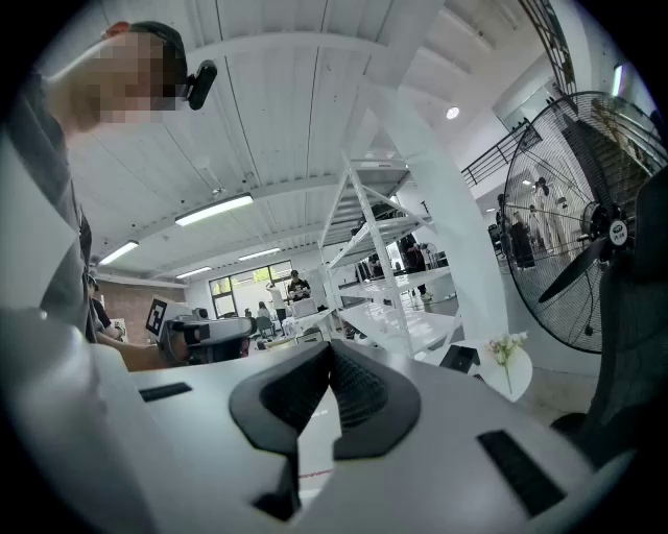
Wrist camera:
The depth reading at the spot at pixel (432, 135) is 0.80 m.
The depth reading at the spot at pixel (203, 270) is 4.14 m.
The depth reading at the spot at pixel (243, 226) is 3.36 m.
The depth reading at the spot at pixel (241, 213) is 2.83 m.
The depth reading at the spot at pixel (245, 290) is 4.45 m.
